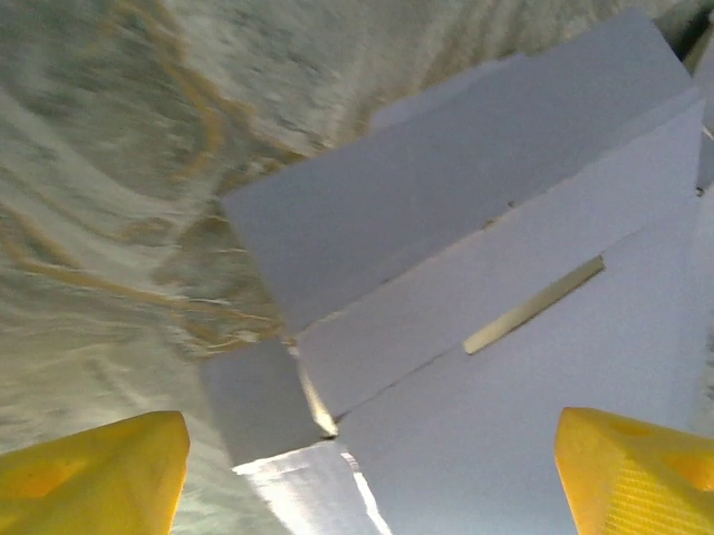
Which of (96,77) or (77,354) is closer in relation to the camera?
(96,77)

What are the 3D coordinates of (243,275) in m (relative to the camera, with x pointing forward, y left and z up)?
(0.107, 0.029, -0.002)

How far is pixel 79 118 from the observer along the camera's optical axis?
0.221 ft

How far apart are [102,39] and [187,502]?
139 mm

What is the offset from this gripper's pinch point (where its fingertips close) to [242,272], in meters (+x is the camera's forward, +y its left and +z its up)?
(0.014, 0.030, 0.034)

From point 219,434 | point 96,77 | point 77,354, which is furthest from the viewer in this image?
point 219,434

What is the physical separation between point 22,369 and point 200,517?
0.10m

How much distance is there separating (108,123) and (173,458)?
0.07 m

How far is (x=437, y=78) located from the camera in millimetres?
115

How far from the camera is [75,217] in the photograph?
75mm

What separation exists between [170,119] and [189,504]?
0.13 metres

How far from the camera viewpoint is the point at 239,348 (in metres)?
0.12

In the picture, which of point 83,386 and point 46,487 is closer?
point 46,487

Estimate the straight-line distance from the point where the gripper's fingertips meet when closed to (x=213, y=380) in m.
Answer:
0.05

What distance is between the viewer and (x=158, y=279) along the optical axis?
0.09 m

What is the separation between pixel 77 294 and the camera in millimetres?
82

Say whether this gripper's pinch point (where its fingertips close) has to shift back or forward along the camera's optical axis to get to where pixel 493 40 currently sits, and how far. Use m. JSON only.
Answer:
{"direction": "forward", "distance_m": 0.029}

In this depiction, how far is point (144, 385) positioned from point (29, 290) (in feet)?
0.13

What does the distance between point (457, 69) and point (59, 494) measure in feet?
0.41

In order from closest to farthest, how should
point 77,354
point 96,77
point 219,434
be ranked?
point 96,77 < point 77,354 < point 219,434

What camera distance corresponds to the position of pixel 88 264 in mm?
80

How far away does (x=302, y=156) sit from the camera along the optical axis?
0.10 meters

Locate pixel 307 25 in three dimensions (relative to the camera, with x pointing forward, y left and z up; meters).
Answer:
(0.084, 0.011, 0.047)

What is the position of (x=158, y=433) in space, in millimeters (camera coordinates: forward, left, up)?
(82, 39, -31)

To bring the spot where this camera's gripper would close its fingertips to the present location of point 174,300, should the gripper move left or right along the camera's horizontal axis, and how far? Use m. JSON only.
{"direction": "left", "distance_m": 0.043}

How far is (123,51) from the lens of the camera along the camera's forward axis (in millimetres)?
66

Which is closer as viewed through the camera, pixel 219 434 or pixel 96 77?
pixel 96 77
